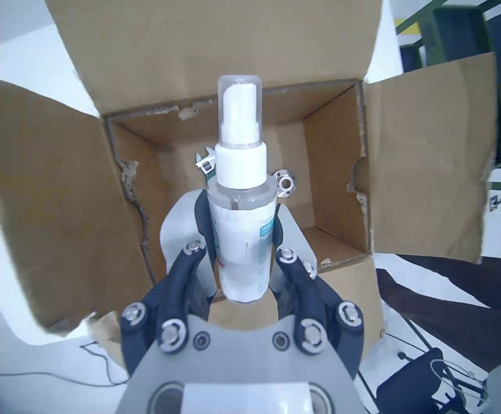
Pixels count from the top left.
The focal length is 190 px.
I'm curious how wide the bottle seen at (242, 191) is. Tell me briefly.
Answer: Just about 0.038 m.
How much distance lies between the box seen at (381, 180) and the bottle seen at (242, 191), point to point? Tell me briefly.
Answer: approx 0.234 m
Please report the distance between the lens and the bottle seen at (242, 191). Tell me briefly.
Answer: Maybe 0.097 m.
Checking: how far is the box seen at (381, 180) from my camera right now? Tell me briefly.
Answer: About 0.241 m from the camera.
